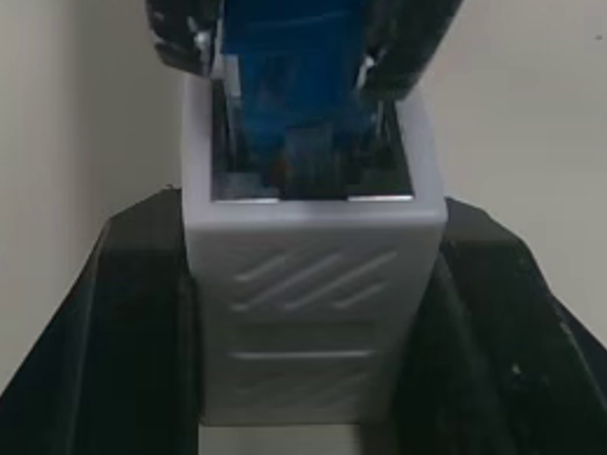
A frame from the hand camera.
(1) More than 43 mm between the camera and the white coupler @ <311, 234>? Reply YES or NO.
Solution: YES.
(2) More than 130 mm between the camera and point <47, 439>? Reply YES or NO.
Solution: NO.
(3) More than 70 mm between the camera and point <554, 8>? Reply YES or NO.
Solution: YES.
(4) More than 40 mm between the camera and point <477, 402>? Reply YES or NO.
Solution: YES.
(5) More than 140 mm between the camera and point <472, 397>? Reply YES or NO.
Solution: NO.
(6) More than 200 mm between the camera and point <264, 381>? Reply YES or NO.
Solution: NO.
